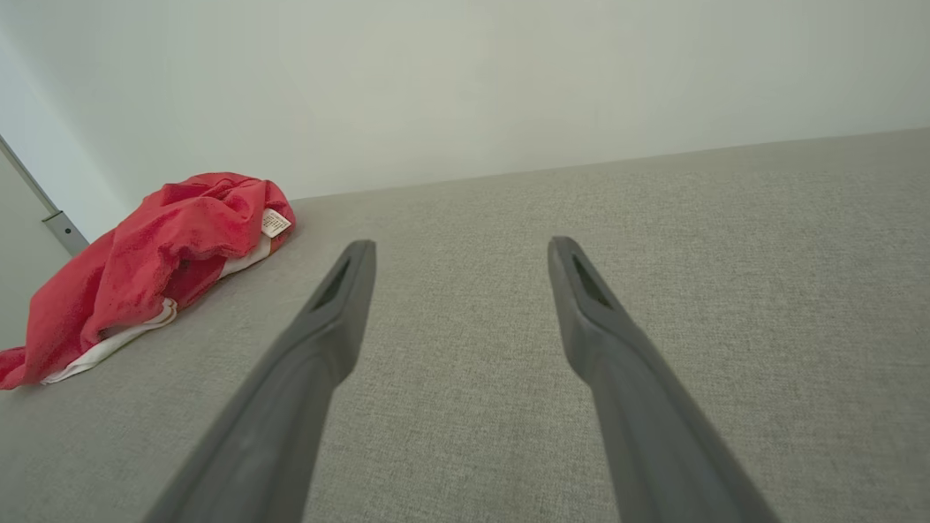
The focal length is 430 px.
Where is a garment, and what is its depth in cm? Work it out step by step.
Pixel: (188, 238)
Edges: (95, 241), (155, 328)
Span in pixels = √((155 − 95)² + (328 − 241)²) = 106 px
Physical span ≈ 9.5 cm
Depth = focal length × physical span ÷ span in pixels = 430 × 9.5 ÷ 106 = 38.5 cm
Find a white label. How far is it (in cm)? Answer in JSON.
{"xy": [275, 223], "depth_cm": 43.9}
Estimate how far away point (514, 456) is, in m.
0.19
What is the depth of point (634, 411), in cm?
6.9
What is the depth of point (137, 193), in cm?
101.3
